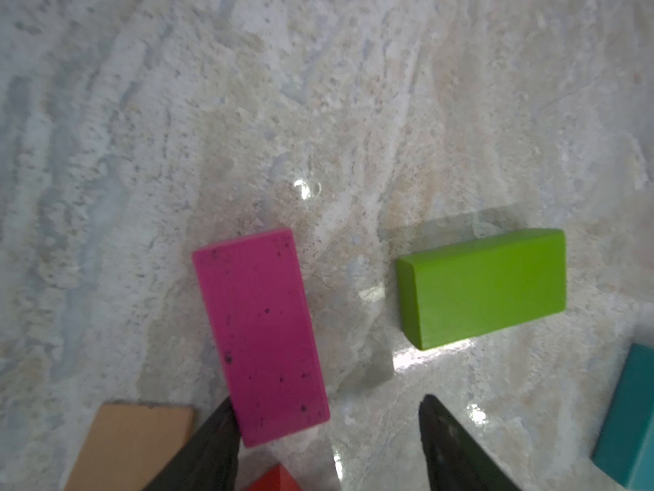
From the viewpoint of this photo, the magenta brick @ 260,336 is 8.0 centimeters away.
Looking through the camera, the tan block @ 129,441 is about 8.7 centimeters away.
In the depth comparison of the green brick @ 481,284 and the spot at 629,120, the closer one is the green brick @ 481,284.
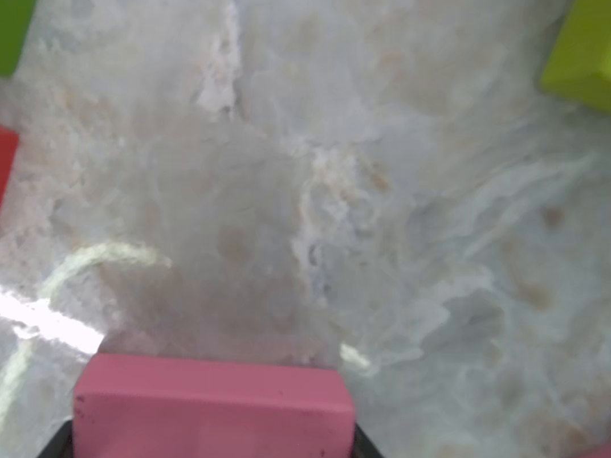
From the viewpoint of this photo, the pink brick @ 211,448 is 8.2 centimeters away.
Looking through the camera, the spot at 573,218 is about 10.5 centimeters away.
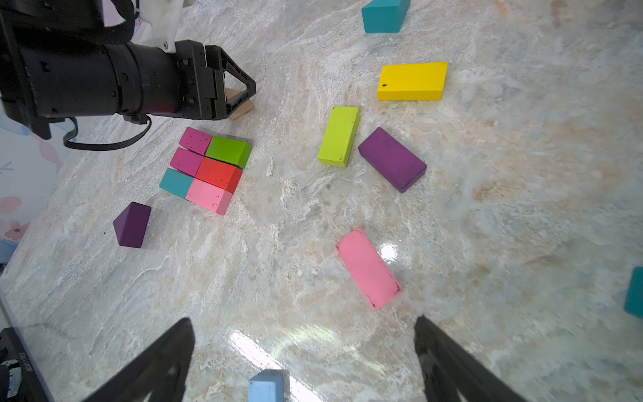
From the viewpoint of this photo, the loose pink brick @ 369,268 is 19.2 centimeters away.
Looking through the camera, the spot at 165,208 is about 32.7 centimeters away.
